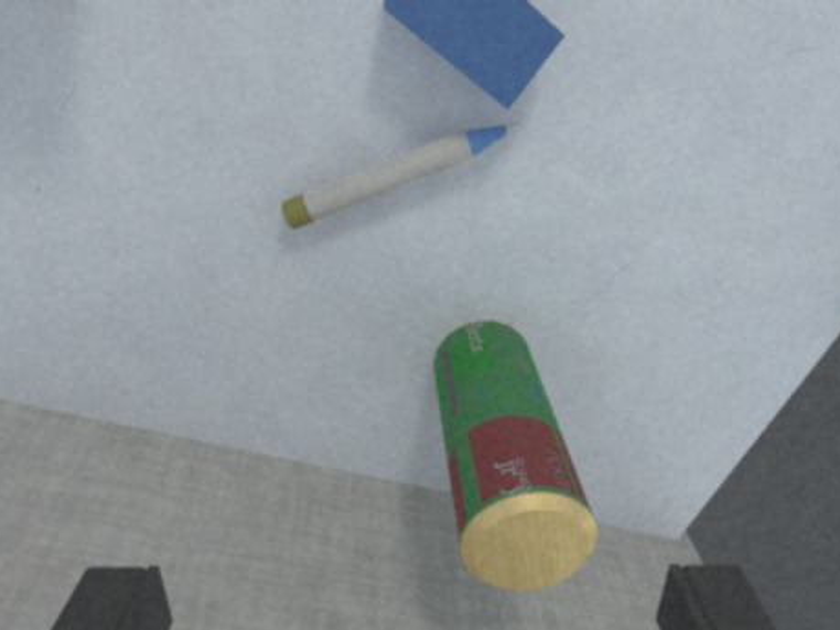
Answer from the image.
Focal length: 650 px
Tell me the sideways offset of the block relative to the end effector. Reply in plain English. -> The arm's lateral step to align the jaws with the block is 2.6 centimetres to the right.
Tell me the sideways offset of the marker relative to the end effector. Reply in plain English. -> The arm's lateral step to align the jaws with the marker is 1.1 centimetres to the left.
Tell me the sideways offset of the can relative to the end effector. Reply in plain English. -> The arm's lateral step to align the jaws with the can is 3.5 centimetres to the right.
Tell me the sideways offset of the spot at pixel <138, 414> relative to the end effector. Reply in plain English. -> The arm's lateral step to align the jaws with the spot at pixel <138, 414> is 15.6 centimetres to the left.
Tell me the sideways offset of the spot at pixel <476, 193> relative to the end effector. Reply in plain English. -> The arm's lateral step to align the jaws with the spot at pixel <476, 193> is 2.9 centimetres to the right.
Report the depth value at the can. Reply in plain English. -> The camera sees the can at a depth of 25.0 centimetres.
